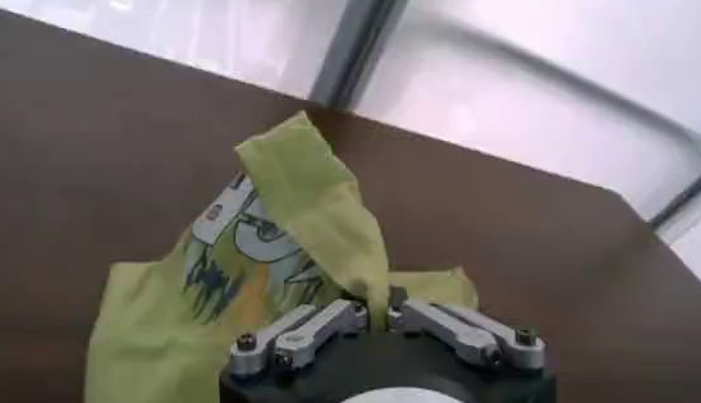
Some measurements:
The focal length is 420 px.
Looking through the camera, pixel x=334, y=62 is about 76 cm away.
In camera coordinates, pixel x=23, y=88 has a depth of 41 cm.
The range from the camera to pixel x=133, y=178 is 39 cm.
The z-distance from the camera to pixel x=582, y=209 is 72 cm.
